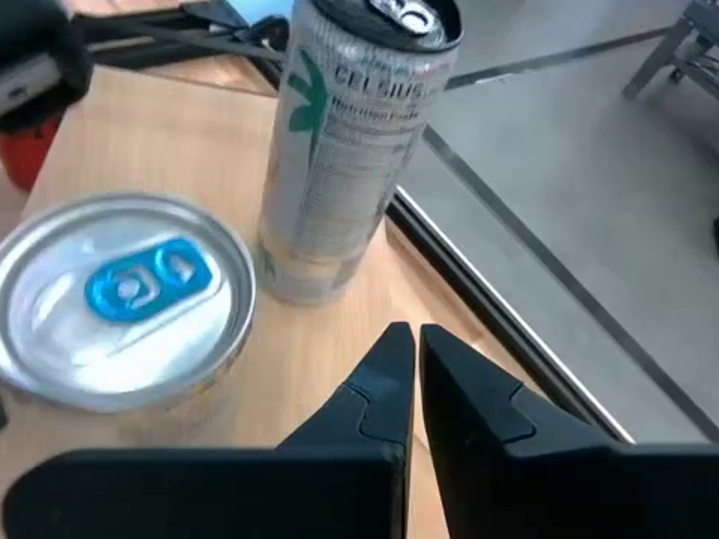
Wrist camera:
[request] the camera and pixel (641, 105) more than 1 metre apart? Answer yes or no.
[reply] yes
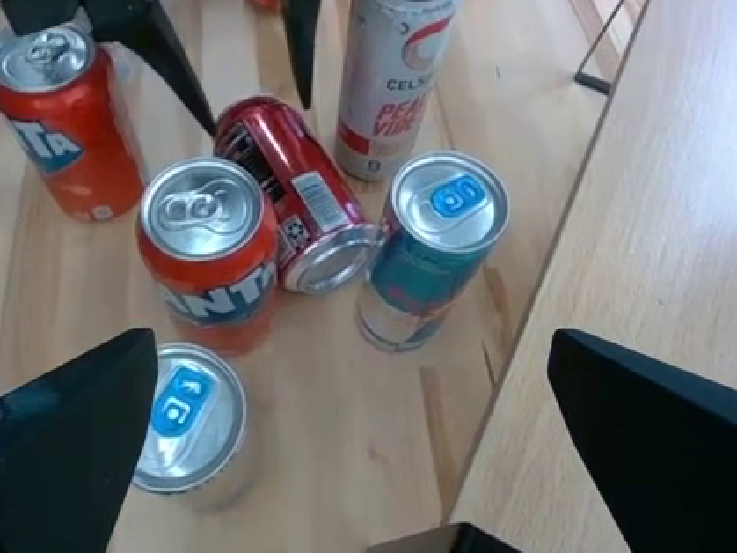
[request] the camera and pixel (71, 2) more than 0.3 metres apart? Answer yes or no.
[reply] no
